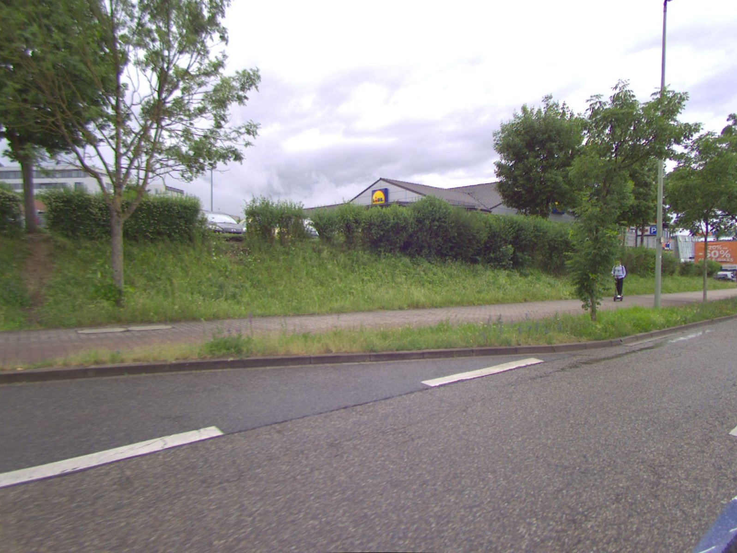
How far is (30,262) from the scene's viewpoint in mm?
12107

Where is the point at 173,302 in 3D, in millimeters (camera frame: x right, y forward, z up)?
(-4748, 11341, -606)

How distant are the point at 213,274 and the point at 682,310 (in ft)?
48.9

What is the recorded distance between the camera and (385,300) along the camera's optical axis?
48.9 ft

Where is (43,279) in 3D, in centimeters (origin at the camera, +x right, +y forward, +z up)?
(-786, 1130, -8)

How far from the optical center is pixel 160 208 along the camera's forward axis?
1439cm

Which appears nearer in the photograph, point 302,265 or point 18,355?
point 18,355

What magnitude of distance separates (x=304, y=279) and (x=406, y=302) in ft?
11.8

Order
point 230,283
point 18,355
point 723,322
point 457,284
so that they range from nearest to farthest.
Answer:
point 18,355, point 230,283, point 723,322, point 457,284

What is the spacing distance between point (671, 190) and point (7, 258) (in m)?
22.5

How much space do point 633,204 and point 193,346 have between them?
4598cm

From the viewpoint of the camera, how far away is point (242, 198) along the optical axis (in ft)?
53.4

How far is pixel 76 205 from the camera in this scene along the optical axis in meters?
12.9

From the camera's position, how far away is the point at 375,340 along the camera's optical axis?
8.14 meters

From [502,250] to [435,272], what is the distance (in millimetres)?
6139

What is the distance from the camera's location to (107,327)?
9402mm

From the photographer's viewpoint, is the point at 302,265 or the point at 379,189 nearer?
the point at 302,265

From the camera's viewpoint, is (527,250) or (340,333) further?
(527,250)

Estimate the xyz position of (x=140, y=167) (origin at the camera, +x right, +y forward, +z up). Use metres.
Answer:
(-5.41, 11.01, 2.50)

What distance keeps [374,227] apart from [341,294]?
4466 millimetres

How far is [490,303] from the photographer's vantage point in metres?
17.3

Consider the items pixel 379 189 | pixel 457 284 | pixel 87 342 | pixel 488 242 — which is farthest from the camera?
pixel 379 189

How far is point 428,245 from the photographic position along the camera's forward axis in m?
21.6
